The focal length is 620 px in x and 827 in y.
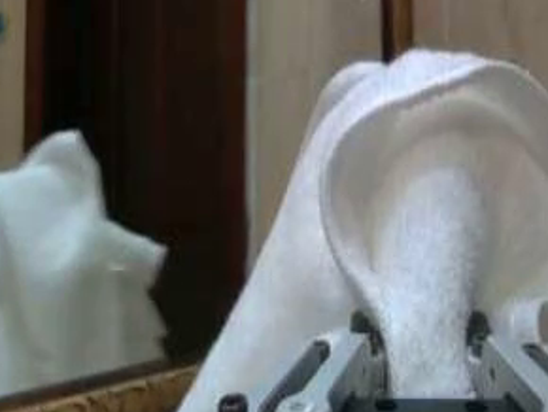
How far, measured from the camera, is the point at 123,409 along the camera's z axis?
377mm

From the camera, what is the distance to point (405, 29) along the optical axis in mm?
663

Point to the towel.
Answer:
[454, 214]

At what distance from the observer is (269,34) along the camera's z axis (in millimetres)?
952

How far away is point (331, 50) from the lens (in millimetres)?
837

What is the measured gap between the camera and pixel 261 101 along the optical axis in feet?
3.148

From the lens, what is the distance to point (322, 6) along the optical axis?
0.849m

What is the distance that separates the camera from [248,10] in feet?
3.215
